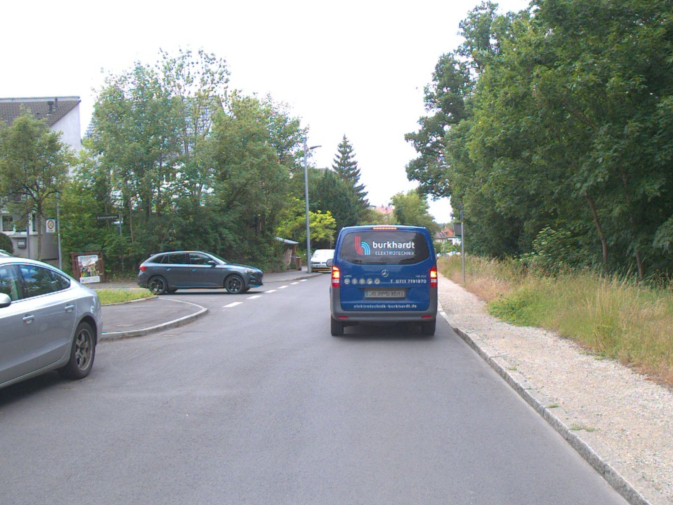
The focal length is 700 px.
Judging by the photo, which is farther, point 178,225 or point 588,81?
point 178,225

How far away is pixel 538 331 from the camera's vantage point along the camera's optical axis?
38.8 feet

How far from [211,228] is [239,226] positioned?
2923mm

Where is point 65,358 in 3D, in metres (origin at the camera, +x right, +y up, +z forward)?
(-2.99, -1.12, 7.94)

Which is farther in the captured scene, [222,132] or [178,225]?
[222,132]

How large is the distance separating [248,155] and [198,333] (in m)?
24.8

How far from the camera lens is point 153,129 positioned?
1275 inches

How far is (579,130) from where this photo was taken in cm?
1975

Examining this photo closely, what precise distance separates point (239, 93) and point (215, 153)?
20.3 feet

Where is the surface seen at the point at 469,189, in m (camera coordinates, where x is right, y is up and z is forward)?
(6.91, 3.11, 36.21)

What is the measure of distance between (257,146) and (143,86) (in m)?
7.48

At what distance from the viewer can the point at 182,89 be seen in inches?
1350

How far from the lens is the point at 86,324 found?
8370mm

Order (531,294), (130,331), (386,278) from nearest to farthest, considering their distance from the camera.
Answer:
(386,278) → (130,331) → (531,294)

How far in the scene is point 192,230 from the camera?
115 feet

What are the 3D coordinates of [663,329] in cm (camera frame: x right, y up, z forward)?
(405, -91, 852)

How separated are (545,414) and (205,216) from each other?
100ft

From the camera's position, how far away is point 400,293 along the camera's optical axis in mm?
11585

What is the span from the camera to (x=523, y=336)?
1115 centimetres

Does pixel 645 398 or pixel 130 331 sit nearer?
pixel 645 398

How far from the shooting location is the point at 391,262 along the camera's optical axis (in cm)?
1164

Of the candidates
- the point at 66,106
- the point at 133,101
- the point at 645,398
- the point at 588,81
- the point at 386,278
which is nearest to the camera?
the point at 645,398

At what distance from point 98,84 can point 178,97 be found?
401cm
